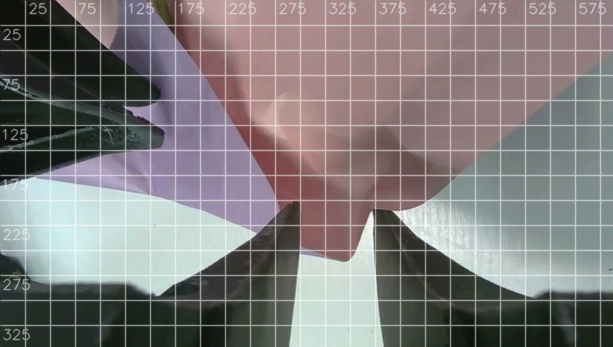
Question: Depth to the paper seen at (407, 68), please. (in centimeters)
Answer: The estimated depth of the paper seen at (407, 68) from the camera is 14.3 centimetres.

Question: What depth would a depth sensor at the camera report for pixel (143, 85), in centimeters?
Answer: From the viewpoint of this photo, pixel (143, 85) is 21.7 centimetres away.

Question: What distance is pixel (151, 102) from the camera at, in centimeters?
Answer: Pixel (151, 102) appears at a camera distance of 22.8 centimetres.

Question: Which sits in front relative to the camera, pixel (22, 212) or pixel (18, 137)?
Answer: From the camera's viewpoint, the closer of pixel (22, 212) and pixel (18, 137) is pixel (18, 137).

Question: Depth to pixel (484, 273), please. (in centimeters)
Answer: In camera coordinates, pixel (484, 273) has a depth of 15.0 centimetres.

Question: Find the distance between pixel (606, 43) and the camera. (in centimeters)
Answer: Measured from the camera, pixel (606, 43) is 10.7 centimetres away.

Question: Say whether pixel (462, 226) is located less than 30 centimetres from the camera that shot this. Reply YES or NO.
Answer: YES.

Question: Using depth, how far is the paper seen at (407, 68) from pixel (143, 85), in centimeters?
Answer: In the real scene, the paper seen at (407, 68) and pixel (143, 85) are separated by 14.5 centimetres, point to point.

